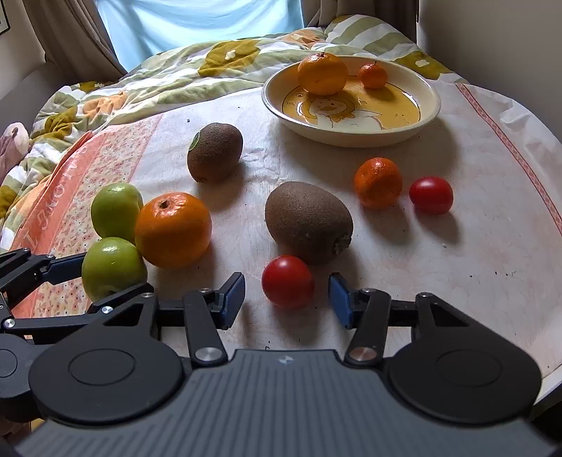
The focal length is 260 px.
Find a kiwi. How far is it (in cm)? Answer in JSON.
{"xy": [307, 221], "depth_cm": 15.7}
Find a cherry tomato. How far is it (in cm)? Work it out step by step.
Location: (287, 283)
Edge pixels: (261, 281), (313, 281)
Span in pixels = 313 - 261 = 52 px
Physical span ~ 2.7 cm
Distance from the camera = focal length * physical span / span in pixels = 260 * 2.7 / 52 = 13.5 cm
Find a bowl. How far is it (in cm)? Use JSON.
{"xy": [364, 118], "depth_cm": 25.6}
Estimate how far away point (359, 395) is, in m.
0.043
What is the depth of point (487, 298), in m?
0.135
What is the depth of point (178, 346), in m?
0.147
